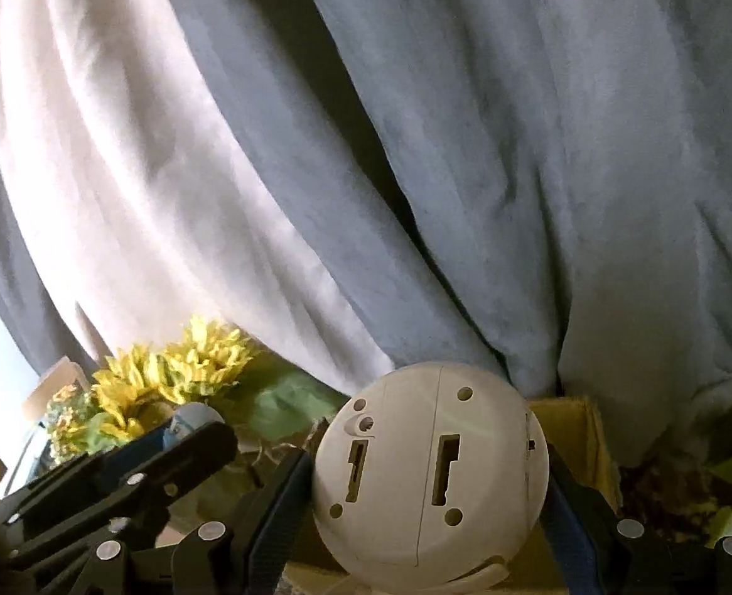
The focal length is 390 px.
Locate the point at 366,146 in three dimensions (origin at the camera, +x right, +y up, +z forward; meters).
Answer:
(-0.002, 0.101, 0.246)

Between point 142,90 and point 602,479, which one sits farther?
point 142,90

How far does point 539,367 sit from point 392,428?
22.5cm

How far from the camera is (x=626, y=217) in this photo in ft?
0.509

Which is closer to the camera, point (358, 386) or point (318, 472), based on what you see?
point (318, 472)

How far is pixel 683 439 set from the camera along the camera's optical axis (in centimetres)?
25.6

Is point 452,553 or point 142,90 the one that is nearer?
point 452,553

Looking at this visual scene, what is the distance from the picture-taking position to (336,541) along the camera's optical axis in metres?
0.085

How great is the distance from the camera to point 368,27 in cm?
18.3

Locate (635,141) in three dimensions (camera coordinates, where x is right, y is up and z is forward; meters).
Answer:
(0.119, 0.078, 0.137)

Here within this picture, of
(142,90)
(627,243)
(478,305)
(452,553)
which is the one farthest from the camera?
(142,90)

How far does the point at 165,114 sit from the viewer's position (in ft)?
1.028

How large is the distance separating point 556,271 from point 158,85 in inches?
15.88

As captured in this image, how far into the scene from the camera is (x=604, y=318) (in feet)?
0.632

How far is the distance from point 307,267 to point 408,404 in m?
0.307

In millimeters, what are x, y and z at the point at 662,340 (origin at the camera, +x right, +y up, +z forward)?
(179, -21, 184)

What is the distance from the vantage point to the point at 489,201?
22.8cm

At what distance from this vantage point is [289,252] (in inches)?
15.22

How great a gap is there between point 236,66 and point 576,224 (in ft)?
0.745

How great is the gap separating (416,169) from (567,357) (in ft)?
0.549

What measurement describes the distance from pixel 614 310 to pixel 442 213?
0.120 m

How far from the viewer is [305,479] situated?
10.1 centimetres

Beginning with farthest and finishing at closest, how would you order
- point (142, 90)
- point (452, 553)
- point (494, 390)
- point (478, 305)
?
point (142, 90) → point (478, 305) → point (494, 390) → point (452, 553)
